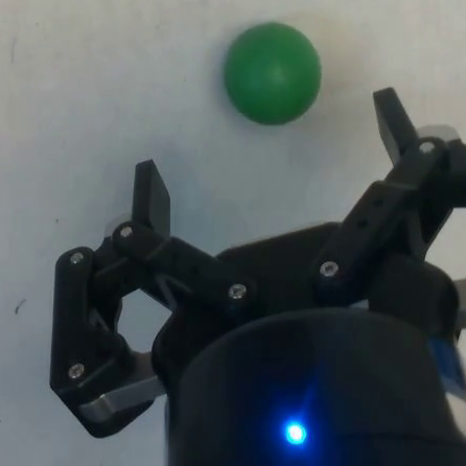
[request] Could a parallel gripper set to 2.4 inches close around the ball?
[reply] Yep.
